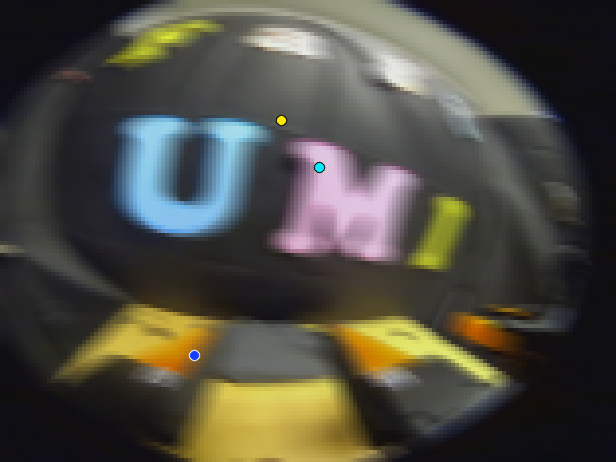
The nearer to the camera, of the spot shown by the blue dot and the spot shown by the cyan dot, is the spot shown by the blue dot.
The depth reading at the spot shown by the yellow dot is 411 mm.
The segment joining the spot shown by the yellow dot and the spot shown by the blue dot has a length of 495 mm.
